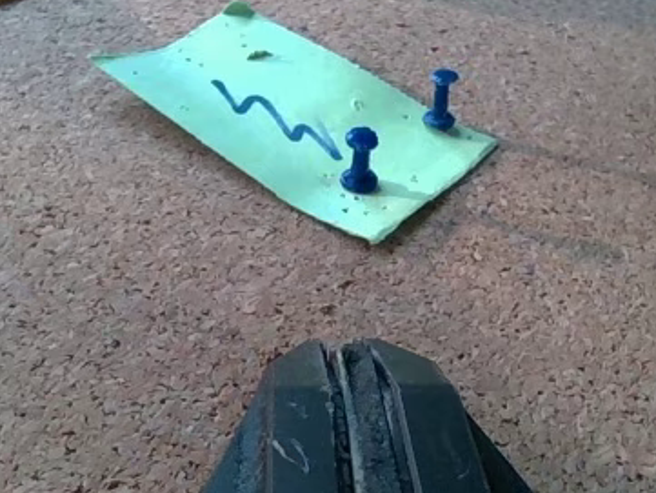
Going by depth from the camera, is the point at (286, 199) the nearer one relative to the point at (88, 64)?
yes
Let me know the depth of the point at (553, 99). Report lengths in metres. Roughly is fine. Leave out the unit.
0.19
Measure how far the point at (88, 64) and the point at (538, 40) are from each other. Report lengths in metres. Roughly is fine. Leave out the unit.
0.13
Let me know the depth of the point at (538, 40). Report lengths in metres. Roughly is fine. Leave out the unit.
0.22
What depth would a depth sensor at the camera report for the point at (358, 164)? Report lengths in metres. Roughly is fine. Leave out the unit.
0.15
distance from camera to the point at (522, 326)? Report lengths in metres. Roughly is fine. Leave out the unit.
0.13
